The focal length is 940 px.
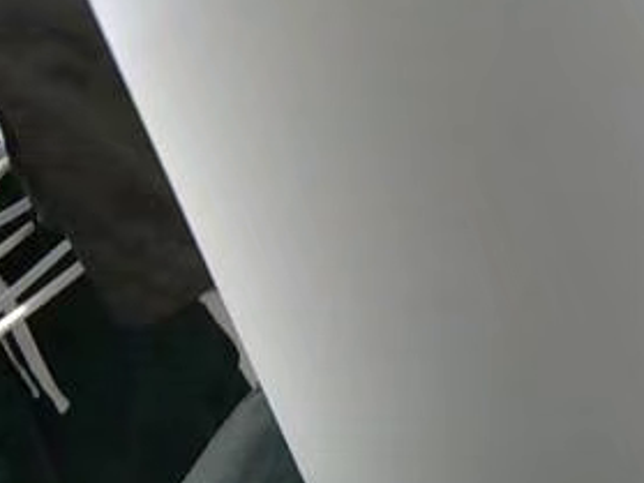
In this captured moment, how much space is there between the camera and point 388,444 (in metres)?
0.056

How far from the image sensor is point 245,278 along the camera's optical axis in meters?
0.058

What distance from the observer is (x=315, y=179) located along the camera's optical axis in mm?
55

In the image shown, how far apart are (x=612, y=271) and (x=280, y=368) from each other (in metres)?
0.021

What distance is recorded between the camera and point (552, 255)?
0.051 meters

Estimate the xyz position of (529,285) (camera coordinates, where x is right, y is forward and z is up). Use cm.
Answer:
(1.1, 5.1, -0.2)

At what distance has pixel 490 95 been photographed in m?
0.054

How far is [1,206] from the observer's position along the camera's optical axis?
0.610 m

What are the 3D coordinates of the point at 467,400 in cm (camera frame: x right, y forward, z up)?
(0.8, 5.3, -0.9)

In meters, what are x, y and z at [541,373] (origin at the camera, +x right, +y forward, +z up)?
(0.012, 0.052, -0.007)

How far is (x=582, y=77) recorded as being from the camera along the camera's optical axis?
0.054 m

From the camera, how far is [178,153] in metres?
0.059

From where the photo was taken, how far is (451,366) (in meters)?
0.053

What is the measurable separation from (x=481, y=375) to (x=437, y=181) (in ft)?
0.037
